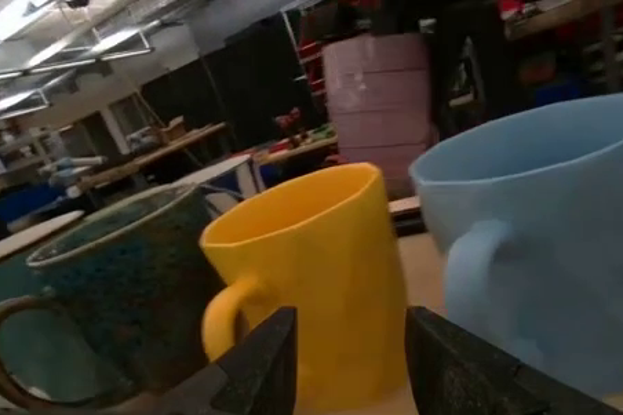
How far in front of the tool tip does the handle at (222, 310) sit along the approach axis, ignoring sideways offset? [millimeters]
60 mm ahead.
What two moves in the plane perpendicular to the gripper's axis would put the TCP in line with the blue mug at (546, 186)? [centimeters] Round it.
Aligning the claw with the blue mug at (546, 186) in the tool frame takes 6 cm to the right and 3 cm up.
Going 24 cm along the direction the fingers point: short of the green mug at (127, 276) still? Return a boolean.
false
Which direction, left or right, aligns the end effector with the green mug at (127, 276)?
Hmm, left.
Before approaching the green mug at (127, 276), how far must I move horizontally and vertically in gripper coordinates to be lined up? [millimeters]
It's 107 mm to the left and 32 mm down.
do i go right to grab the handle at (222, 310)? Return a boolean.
false
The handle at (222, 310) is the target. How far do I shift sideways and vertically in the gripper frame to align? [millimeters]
The sideways and vertical offset from the gripper's axis to the handle at (222, 310) is 48 mm to the left and 26 mm down.
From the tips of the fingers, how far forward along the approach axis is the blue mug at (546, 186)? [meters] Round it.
Looks like 0.04 m.
